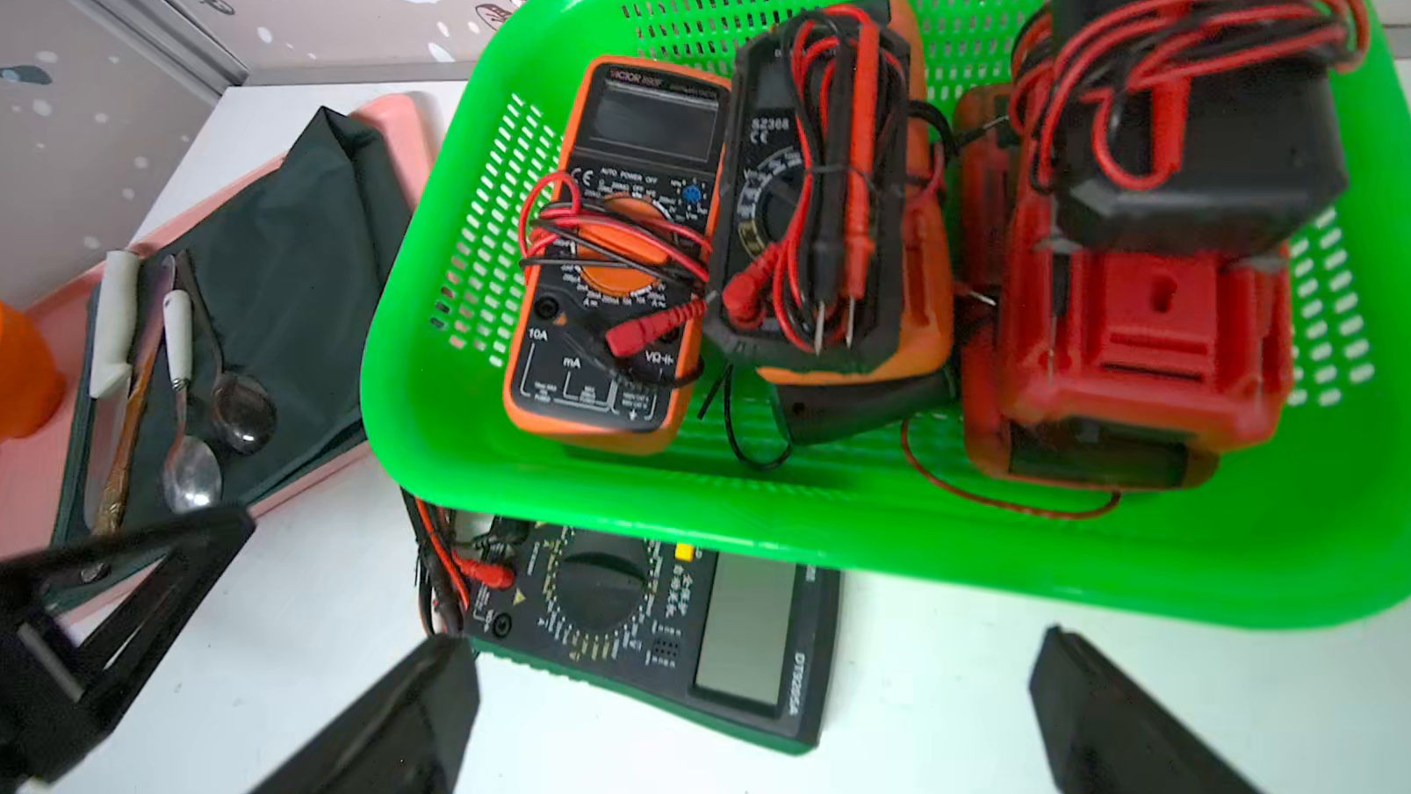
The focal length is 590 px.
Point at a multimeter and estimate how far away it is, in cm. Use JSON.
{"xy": [650, 618], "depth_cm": 25.2}
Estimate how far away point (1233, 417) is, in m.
0.179
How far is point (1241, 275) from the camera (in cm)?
17.9
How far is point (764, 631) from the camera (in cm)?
24.2
